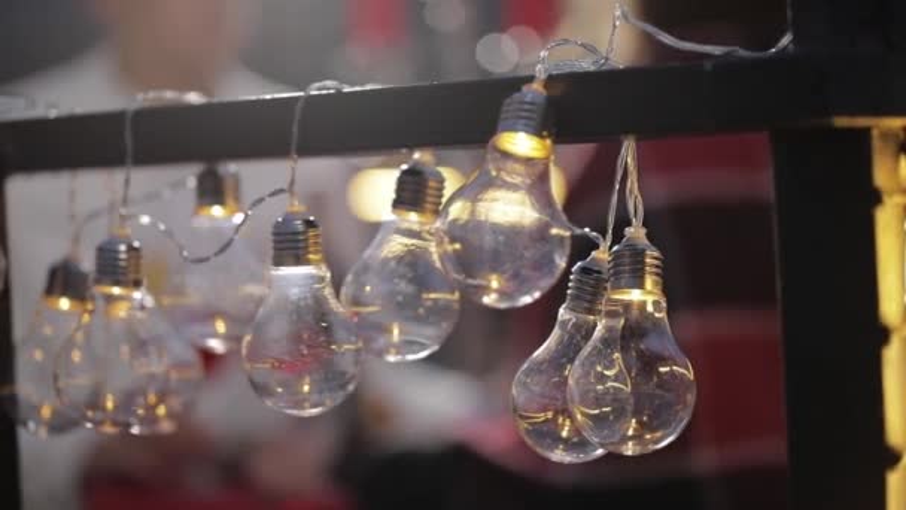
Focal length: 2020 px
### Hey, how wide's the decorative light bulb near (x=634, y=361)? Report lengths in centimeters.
4.7 cm

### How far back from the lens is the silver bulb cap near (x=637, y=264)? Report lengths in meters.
0.860 m

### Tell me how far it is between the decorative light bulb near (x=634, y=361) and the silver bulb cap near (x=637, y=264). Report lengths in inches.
1.7 in

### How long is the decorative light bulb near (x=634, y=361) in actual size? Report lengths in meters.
0.095 m

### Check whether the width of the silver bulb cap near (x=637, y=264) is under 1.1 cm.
No

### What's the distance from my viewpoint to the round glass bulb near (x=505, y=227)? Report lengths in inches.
34.3 in

